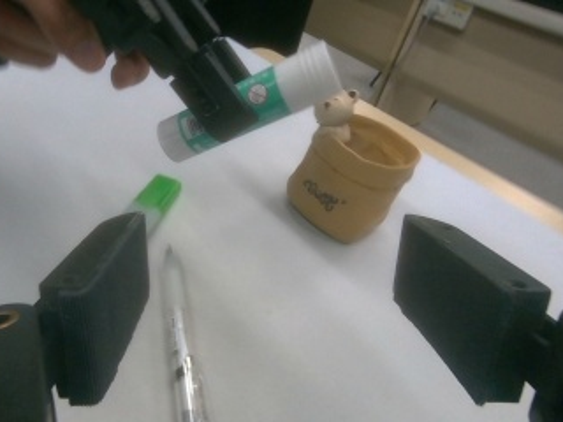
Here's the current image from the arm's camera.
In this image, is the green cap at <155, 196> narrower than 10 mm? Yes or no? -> no
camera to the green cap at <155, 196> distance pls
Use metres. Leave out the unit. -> 0.288
